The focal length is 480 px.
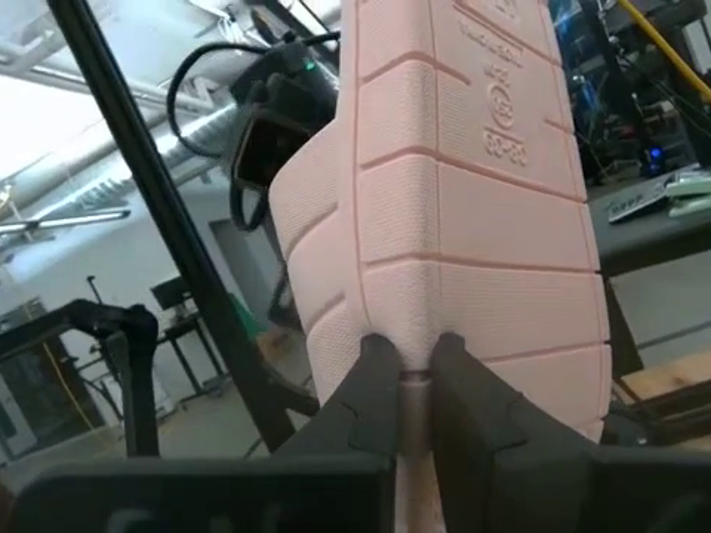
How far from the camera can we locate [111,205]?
5.15 metres

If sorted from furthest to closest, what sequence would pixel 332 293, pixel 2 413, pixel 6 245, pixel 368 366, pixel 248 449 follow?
pixel 6 245 > pixel 2 413 > pixel 248 449 > pixel 332 293 > pixel 368 366

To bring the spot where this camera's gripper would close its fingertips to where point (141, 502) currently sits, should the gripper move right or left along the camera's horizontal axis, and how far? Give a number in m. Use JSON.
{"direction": "left", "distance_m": 0.029}

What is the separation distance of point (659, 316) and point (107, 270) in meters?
5.14

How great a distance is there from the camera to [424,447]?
0.319 ft

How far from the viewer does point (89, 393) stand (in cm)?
471.4

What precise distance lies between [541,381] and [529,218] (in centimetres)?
4.6

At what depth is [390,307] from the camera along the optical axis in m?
0.11

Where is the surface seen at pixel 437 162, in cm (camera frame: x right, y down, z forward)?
(2.0, -2.5, 11.6)

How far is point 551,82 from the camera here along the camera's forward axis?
0.540ft

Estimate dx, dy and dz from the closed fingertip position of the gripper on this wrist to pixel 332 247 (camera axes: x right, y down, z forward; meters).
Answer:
(-0.019, -0.024, 0.018)

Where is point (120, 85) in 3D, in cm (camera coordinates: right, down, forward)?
(-28.1, -21.8, 58.1)

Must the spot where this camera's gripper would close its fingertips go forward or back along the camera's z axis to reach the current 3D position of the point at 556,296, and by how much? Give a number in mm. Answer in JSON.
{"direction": "forward", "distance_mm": 32}

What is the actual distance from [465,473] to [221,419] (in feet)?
15.62

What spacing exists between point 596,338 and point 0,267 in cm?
622.2

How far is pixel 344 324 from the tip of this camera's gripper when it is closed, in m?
0.02

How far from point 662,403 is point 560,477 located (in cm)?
65.5

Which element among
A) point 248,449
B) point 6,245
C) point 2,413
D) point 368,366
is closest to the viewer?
point 368,366

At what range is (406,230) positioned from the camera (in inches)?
4.26

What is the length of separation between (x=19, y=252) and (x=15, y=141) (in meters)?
1.41

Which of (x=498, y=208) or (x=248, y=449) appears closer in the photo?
(x=498, y=208)

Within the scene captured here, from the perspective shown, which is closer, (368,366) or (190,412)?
(368,366)

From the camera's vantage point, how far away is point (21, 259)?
512.5 cm

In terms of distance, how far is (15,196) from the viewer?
484.9 centimetres

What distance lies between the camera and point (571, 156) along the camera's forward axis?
6.43 inches

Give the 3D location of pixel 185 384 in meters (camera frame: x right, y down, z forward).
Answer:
(-1.872, 1.304, 5.349)

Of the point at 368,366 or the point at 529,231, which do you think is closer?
the point at 368,366
